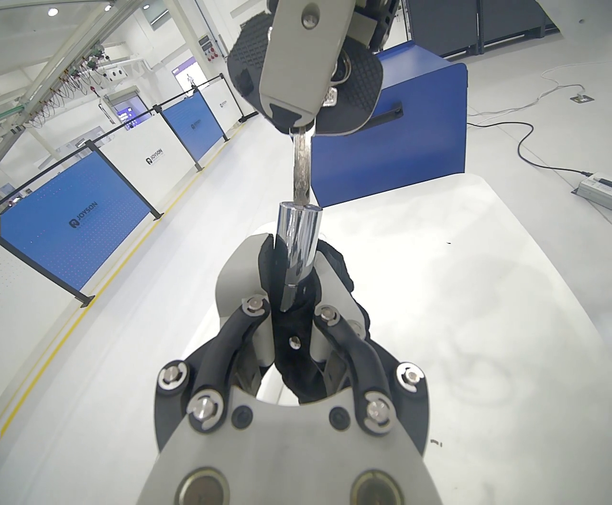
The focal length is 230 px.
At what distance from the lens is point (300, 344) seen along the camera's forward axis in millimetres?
107

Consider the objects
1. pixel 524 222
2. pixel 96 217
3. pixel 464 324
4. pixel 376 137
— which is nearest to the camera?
pixel 464 324

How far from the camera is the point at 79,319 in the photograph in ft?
7.040

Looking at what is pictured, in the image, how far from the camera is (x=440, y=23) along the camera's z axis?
2.688 metres

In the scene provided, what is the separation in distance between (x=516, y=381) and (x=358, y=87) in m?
0.350

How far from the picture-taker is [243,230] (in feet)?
6.599

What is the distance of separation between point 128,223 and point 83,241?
59.1cm

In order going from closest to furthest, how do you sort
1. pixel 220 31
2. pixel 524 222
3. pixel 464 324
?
pixel 464 324, pixel 524 222, pixel 220 31

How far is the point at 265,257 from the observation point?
0.343ft

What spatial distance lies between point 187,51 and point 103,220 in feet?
14.553

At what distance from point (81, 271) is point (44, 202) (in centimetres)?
76.6

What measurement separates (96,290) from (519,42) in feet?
20.199

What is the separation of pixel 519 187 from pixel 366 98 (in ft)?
5.394

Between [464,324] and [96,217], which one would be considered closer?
[464,324]

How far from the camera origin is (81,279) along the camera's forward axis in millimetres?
2313

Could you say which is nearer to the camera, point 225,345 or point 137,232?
point 225,345

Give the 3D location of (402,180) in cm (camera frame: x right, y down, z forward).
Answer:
(29.9, -20.8, 61.6)

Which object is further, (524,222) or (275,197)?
(275,197)

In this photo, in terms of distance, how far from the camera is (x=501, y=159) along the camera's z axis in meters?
1.360

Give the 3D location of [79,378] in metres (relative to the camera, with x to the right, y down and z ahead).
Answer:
(-1.536, 0.868, 1.525)

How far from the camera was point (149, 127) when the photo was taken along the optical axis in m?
3.364

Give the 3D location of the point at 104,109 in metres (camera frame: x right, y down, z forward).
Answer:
(-3.726, -2.922, 4.235)

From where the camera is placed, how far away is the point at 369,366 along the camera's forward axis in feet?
0.227
